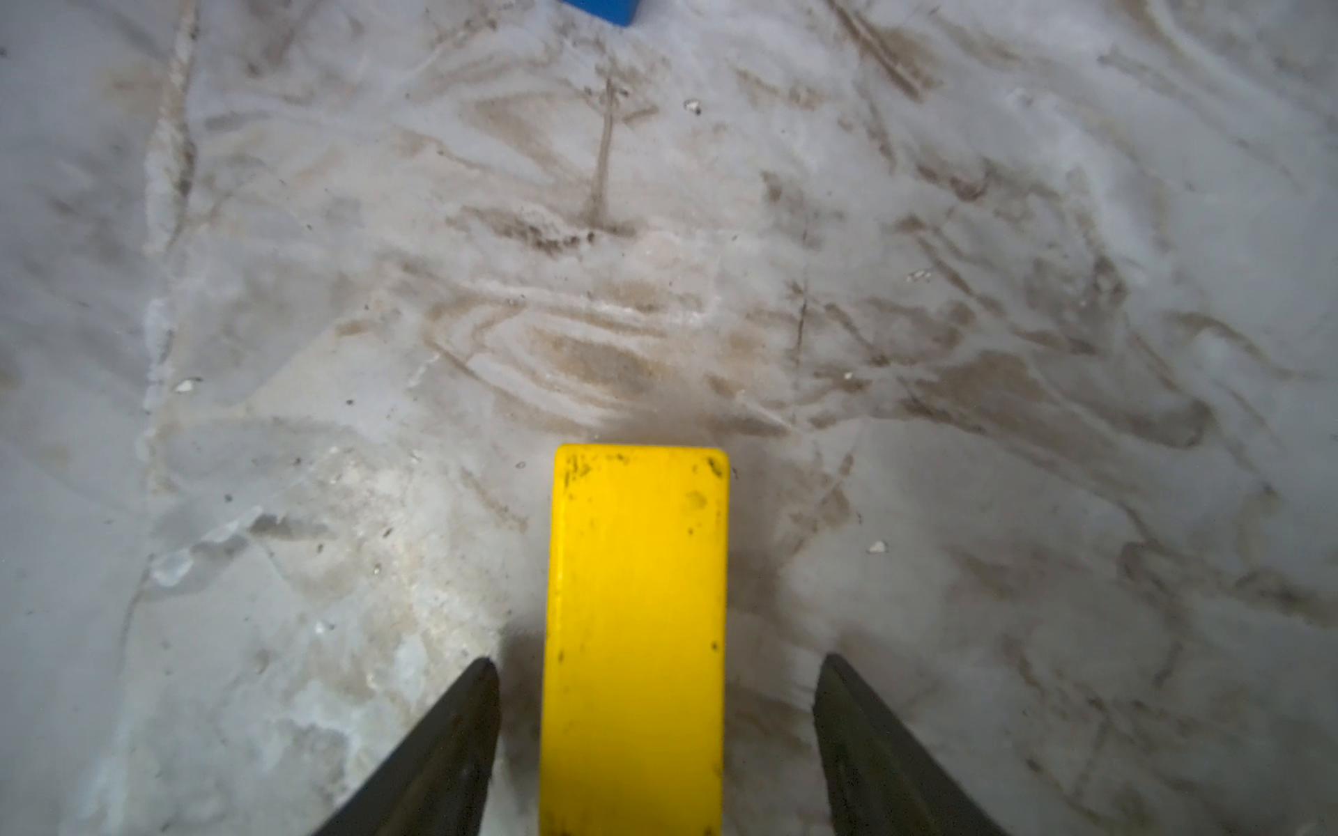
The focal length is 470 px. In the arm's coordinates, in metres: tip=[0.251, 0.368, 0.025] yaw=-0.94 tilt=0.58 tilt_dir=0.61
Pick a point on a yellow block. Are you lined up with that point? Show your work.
Yellow block: at (636, 579)
Spot straight below the gripper: (653, 681)
Error right in the picture ≈ -0.003 m
Error up in the picture ≈ 0.022 m
Picture right, in the arm's axes = (cos(yaw), sin(yaw)) = (cos(-0.94), sin(-0.94)) = (0.590, -0.808)
Picture up, in the arm's axes = (-sin(yaw), cos(yaw)) = (0.808, 0.590)
Move = error right · picture right + error up · picture up = -0.003 · (0.590, -0.808) + 0.022 · (0.808, 0.590) = (0.016, 0.015) m
Goal = tip + move = (0.251, 0.368) + (0.016, 0.015) = (0.267, 0.383) m
Length of the move = √(0.016² + 0.015²) = 0.022 m
Lined up (within 0.02 m)? 0.022 ≥ 0.02, so no
